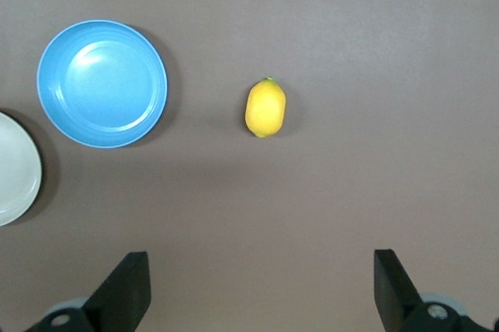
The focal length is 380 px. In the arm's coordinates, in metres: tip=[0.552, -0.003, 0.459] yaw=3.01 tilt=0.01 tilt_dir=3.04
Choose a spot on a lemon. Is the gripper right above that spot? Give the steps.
Lemon: pixel (264, 108)
Going straight down, the gripper lands at: (275, 124)
Error right in the picture ≈ -0.016 m
Error up in the picture ≈ 0.026 m
Picture right, in the arm's axes = (cos(yaw), sin(yaw)) = (cos(3.01), sin(3.01)) = (-0.991, 0.131)
Picture up, in the arm's axes = (-sin(yaw), cos(yaw)) = (-0.131, -0.991)
Move = error right · picture right + error up · picture up = -0.016 · (-0.991, 0.131) + 0.026 · (-0.131, -0.991) = (0.012, -0.028) m
New position = tip + move = (0.552, -0.003) + (0.012, -0.028) = (0.564, -0.031) m
Distance to move = √(0.012² + (-0.028)²) = 0.030 m
Lined up (within 0.02 m)? 0.030 ≥ 0.02, so no
